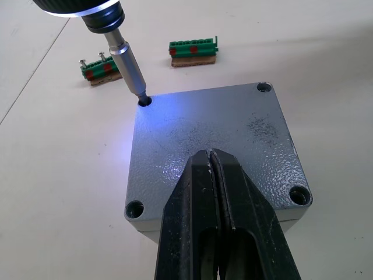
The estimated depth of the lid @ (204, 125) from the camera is 12.1 cm.
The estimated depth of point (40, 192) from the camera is 15.9 cm.
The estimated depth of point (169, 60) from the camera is 22.7 cm.
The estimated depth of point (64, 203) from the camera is 14.9 cm.
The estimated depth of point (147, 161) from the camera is 11.1 cm.
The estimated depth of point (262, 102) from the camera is 12.4 cm.
